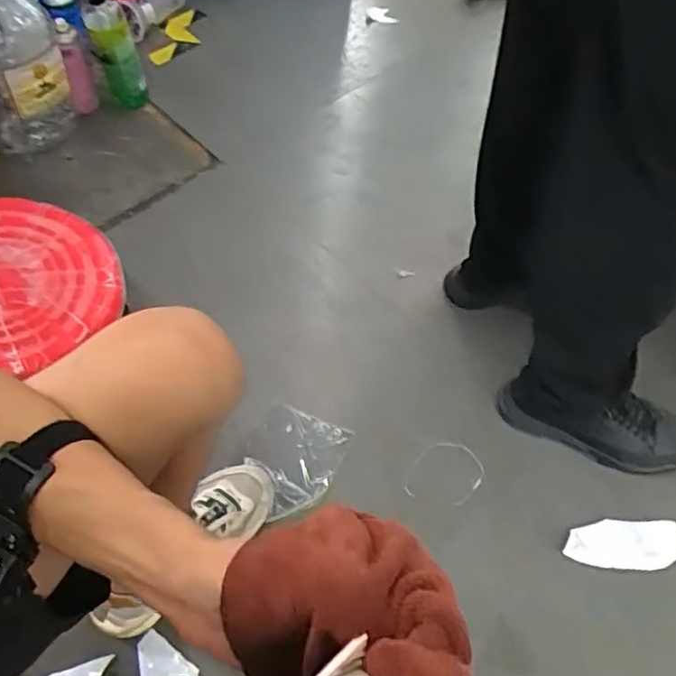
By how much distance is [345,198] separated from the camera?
4.003ft

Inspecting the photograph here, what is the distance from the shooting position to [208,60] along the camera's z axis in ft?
4.39

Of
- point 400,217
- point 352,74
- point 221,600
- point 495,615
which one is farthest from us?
point 352,74

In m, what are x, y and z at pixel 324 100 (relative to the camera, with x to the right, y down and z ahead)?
(-0.032, -0.548, 1.462)

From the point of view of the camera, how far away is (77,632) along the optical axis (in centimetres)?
75.9

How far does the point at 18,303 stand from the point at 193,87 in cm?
73.3

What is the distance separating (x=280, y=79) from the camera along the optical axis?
56.87 inches

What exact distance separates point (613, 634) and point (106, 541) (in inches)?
28.46

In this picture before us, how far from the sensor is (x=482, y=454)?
0.95 meters

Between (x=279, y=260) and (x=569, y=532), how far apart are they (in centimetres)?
65.5

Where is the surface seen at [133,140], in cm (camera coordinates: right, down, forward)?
(-40.7, -39.2, 123.8)

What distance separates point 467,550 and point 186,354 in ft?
1.98

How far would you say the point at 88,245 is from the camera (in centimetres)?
89.7

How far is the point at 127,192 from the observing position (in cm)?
119.3

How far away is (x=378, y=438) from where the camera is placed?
99.1cm

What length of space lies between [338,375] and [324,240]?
27.5 cm

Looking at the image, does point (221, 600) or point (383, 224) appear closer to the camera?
point (221, 600)

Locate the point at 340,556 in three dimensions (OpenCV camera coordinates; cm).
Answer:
(0.1, 9.8, 28.2)

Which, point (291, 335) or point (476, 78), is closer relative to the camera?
point (291, 335)

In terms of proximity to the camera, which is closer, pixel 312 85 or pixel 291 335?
pixel 291 335

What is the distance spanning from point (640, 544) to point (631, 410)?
0.605 feet

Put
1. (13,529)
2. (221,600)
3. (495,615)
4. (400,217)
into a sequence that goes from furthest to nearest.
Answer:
(400,217) → (495,615) → (13,529) → (221,600)

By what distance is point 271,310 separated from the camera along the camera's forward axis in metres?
1.10
